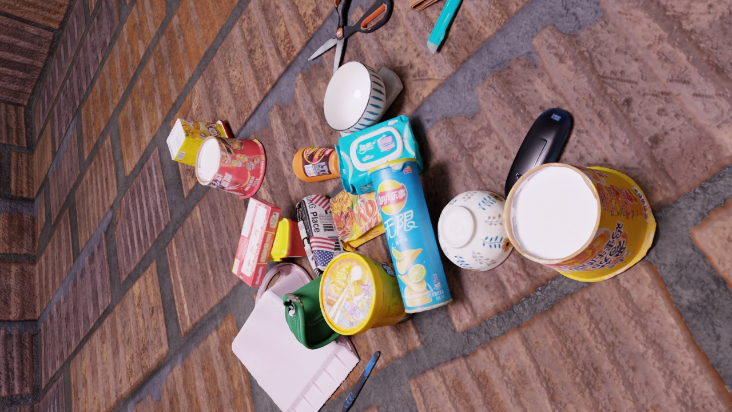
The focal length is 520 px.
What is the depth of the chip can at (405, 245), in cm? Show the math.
Edge pixels: (392, 161), (430, 309)
Real span parallel to the image plane ≈ 21.9 cm
Apparent span = √((430 - 392)² + (309 - 161)²) = 153 px
Distance from the camera = focal length · real span / apparent span = 520 · 21.9 / 153 = 74.4 cm
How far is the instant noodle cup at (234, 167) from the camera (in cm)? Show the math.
Edge pixels: (194, 166), (266, 166)
Real span parallel to the image plane ≈ 15.8 cm
Apparent span = 266 - 194 = 72 px
Distance from the camera = focal length · real span / apparent span = 520 · 15.8 / 72 = 114.1 cm
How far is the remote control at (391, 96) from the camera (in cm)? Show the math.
Edge pixels: (386, 67), (344, 136)
Real span parallel to the image plane ≈ 14.1 cm
Apparent span = √((386 - 344)² + (136 - 67)²) = 81 px
Distance from the camera = focal length · real span / apparent span = 520 · 14.1 / 81 = 90.5 cm
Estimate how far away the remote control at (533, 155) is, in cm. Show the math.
Edge pixels: (551, 108), (507, 196)
Real span parallel to the image plane ≈ 12.6 cm
Apparent span = √((551 - 507)² + (196 - 108)²) = 98 px
Distance from the camera = focal length · real span / apparent span = 520 · 12.6 / 98 = 66.9 cm
